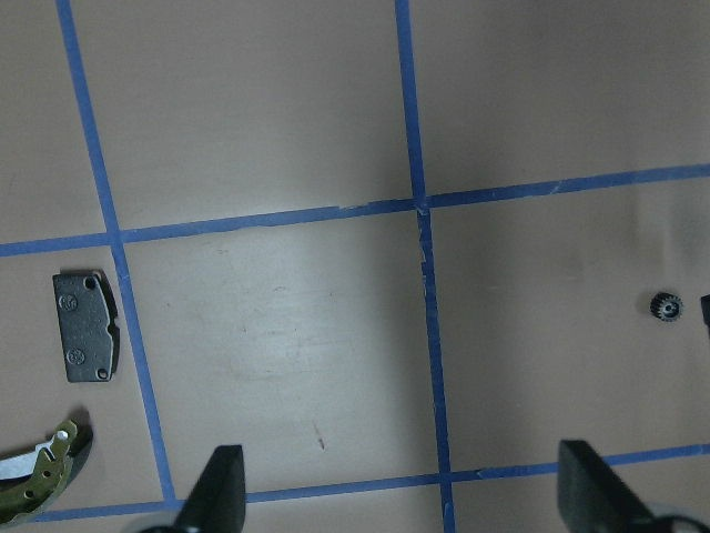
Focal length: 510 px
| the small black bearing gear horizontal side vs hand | right |
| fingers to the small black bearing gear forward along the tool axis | 253 millimetres |
